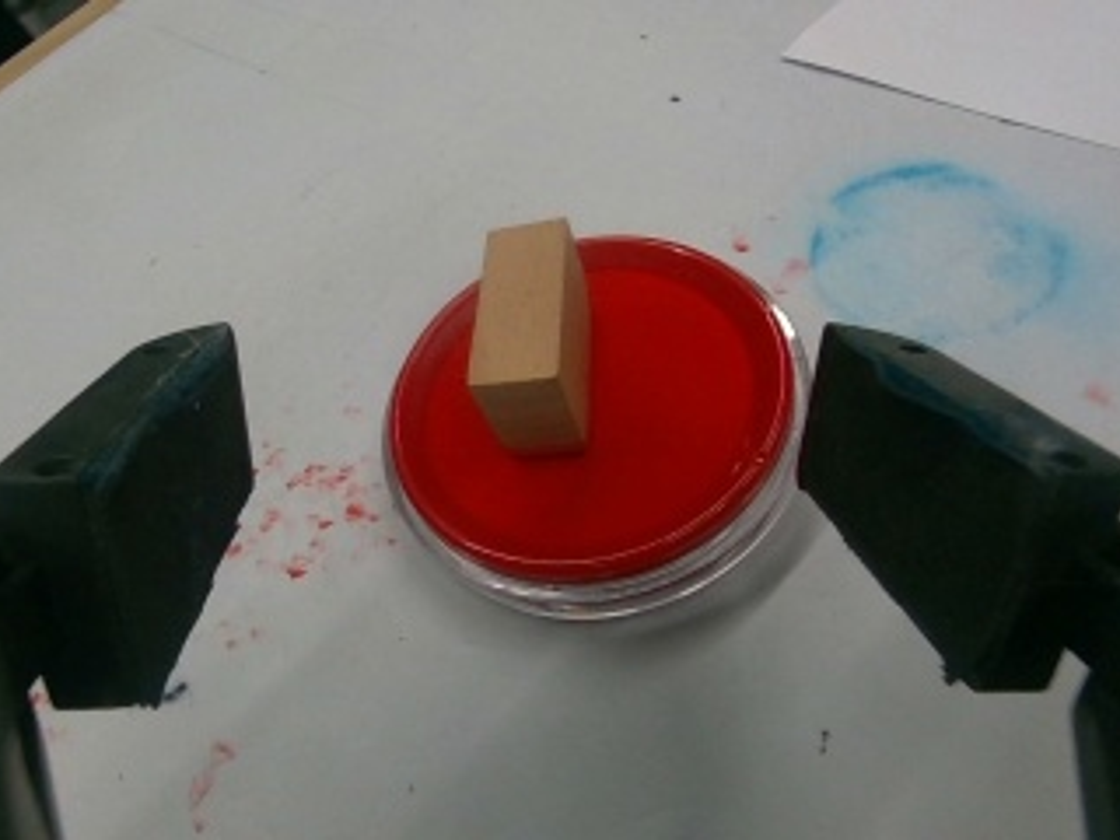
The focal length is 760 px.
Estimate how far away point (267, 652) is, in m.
0.15
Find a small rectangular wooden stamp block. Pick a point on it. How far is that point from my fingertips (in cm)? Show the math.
Where the fingertips would meet: pixel (520, 387), depth ≈ 10.8 cm
Small rectangular wooden stamp block: pixel (533, 334), depth ≈ 12.1 cm
Ahead = object depth - fingertip depth = 12.1 - 10.8 = 1.3 cm
Right of the fingertips ≈ 0.3 cm
Down from the fingertips ≈ -0.9 cm
Straight-line distance = sqrt(ahead^2 + right^2 + down^2) = sqrt(1.3^2 + 0.3^2 + (-0.9)^2) = 1.6 cm
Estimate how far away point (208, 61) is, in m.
0.30
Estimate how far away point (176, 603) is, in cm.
8.4
